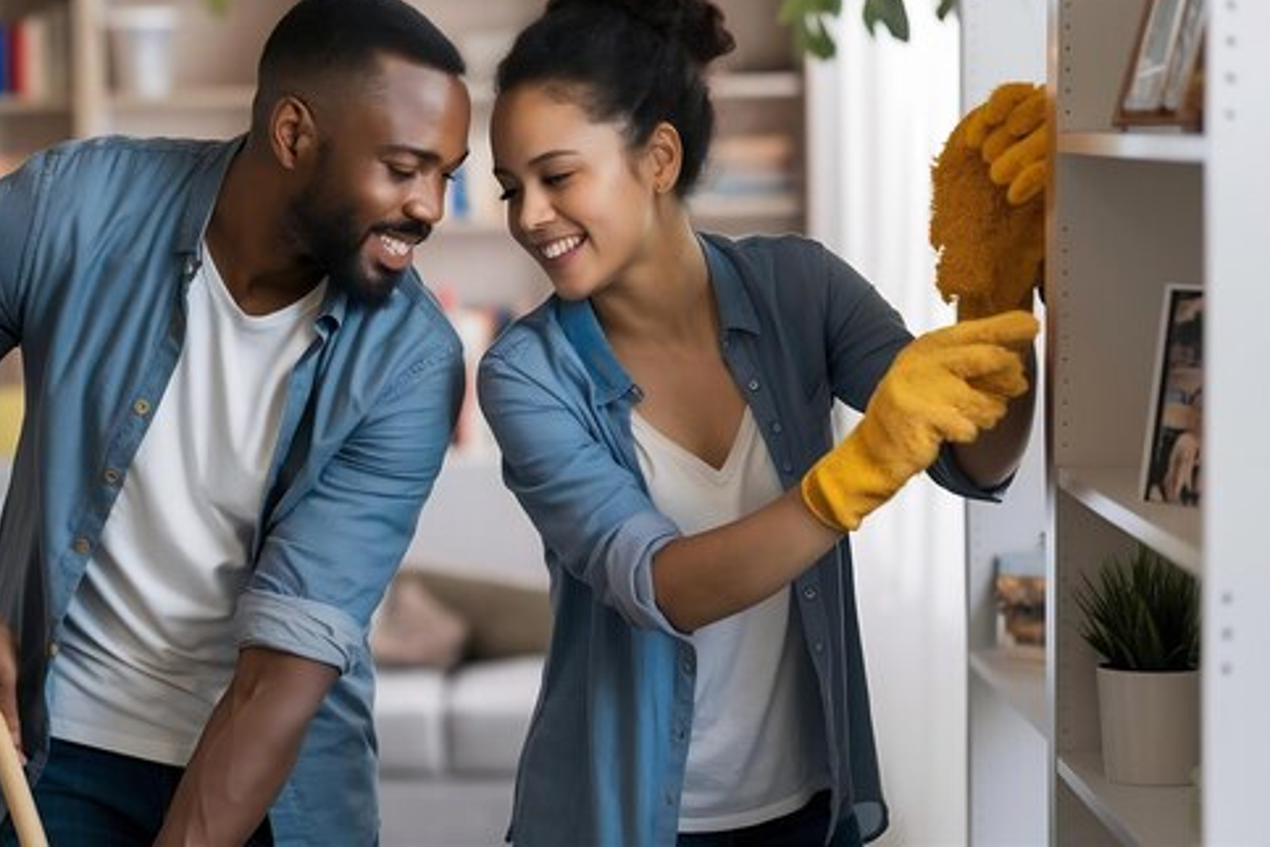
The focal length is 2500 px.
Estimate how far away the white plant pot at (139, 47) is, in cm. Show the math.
Edge pixels: (143, 6), (143, 99)
Real size ≈ 23.3 cm
Size in pixels = 99 − 6 = 93 px
Distance from the camera = focal length × real size / size in pixels = 2500 × 23.3 / 93 = 626.3 cm
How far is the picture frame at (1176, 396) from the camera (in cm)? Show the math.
Edge pixels: (1177, 285), (1170, 504)
Real size ≈ 17.7 cm
Size in pixels = √((1177 − 1170)² + (504 − 285)²) = 219 px
Distance from the camera = focal length × real size / size in pixels = 2500 × 17.7 / 219 = 202.1 cm
